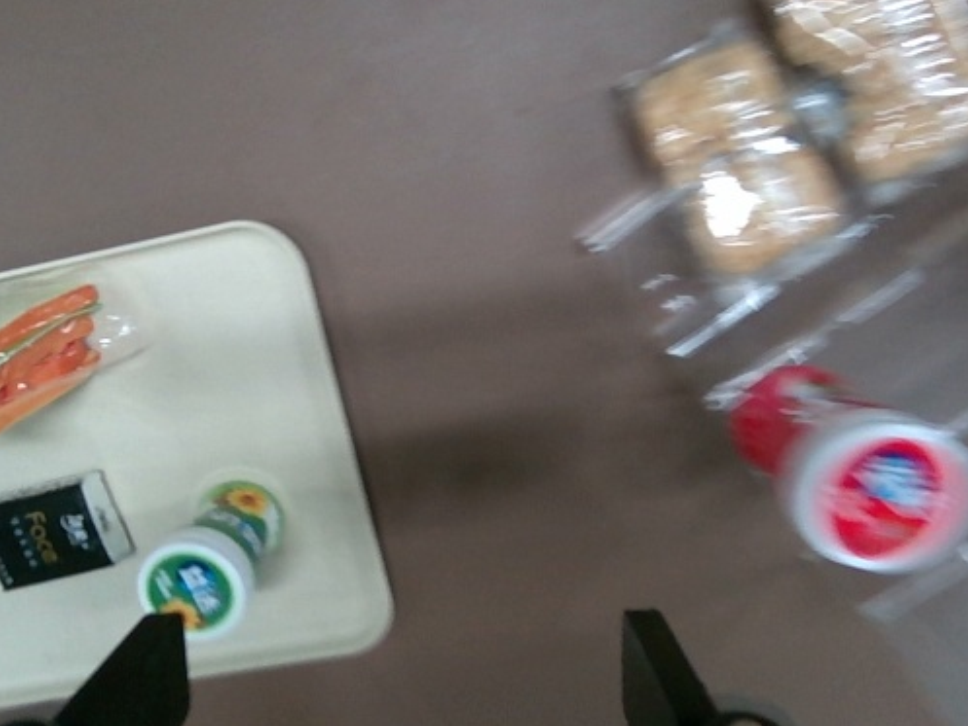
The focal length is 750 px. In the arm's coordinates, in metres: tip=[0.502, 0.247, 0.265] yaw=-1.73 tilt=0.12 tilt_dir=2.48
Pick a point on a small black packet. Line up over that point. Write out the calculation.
Small black packet: pixel (53, 530)
Going straight down, the gripper lands at: (472, 341)
Error right in the picture: about -0.238 m
Error up in the picture: about -0.100 m
Picture right, in the arm's axes = (cos(yaw), sin(yaw)) = (cos(-1.73), sin(-1.73)) = (-0.159, -0.987)
Picture up, in the arm's axes = (-sin(yaw), cos(yaw)) = (0.987, -0.159)
Move = error right * picture right + error up * picture up = -0.238 * (-0.159, -0.987) + (-0.100) * (0.987, -0.159) = (-0.061, 0.251) m
Goal = tip + move = (0.502, 0.247) + (-0.061, 0.251) = (0.441, 0.498) m
Distance to move = sqrt((-0.061)^2 + 0.251^2) = 0.258 m
Lined up before moving (within 0.02 m)? 0.258 >= 0.02, so no
